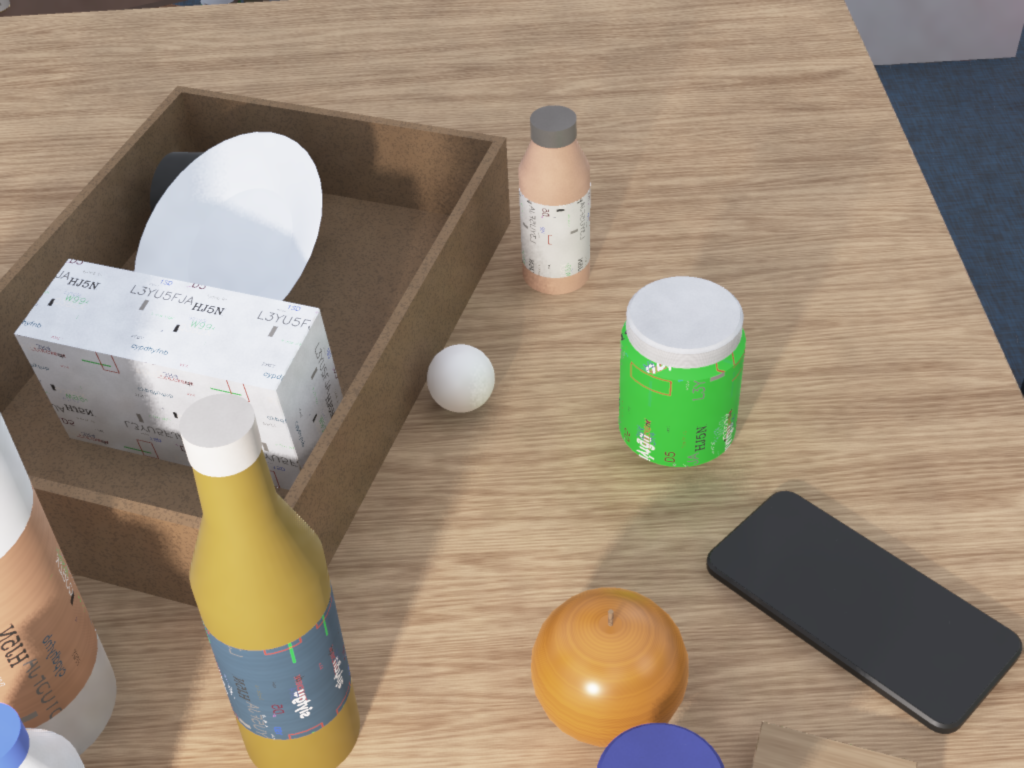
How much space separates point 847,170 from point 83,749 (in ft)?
2.23

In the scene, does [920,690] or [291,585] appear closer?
[291,585]

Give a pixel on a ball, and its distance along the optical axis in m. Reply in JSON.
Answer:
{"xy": [460, 378], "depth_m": 0.825}

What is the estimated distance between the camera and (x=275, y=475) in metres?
0.80

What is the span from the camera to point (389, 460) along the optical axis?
82.8cm

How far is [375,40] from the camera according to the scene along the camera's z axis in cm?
118.6

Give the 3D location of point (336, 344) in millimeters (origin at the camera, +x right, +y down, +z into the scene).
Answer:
(-118, -27, 900)

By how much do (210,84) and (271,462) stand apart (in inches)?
18.87

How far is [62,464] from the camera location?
83.1 centimetres

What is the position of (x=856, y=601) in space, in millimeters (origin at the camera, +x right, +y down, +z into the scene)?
(187, 118, 730)

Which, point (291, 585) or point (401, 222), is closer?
point (291, 585)

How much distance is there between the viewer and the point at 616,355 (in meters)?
0.89

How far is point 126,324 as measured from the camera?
2.527 feet

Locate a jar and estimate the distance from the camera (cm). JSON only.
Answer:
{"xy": [681, 371], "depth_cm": 75.6}

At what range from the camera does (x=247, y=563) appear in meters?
0.57

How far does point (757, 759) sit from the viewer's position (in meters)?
0.65

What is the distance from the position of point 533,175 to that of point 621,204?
14.8 cm

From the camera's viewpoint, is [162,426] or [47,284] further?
[47,284]

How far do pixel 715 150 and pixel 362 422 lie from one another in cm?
41.9
